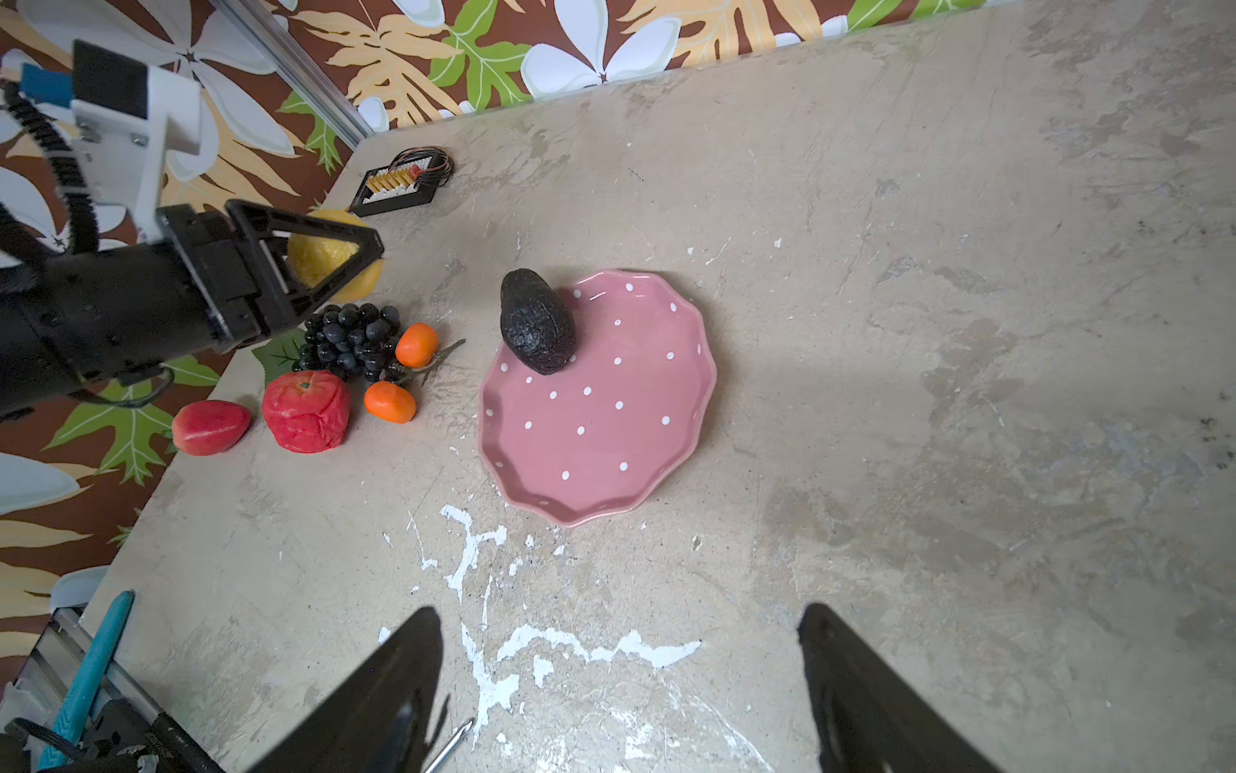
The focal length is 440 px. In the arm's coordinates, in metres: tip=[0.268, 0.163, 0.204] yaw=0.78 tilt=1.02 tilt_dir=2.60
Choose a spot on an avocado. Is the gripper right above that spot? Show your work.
Avocado: pixel (536, 321)
Spot straight below the gripper: (738, 635)
Error right in the image ≈ -0.111 m
Error up in the image ≈ 0.195 m
Image right, in the arm's axes = (cos(yaw), sin(yaw)) = (cos(0.78), sin(0.78)) = (0.711, 0.703)
Image up, in the arm's axes = (-sin(yaw), cos(yaw)) = (-0.703, 0.711)
Move = error right × image right + error up × image up = -0.111 × (0.711, 0.703) + 0.195 × (-0.703, 0.711) = (-0.216, 0.061) m
Target = tip + move = (0.268, 0.163) + (-0.216, 0.061) = (0.052, 0.224) m
Distance to move = √((-0.216)² + 0.061²) = 0.224 m
Lined up (within 0.02 m)? 0.224 ≥ 0.02, so no
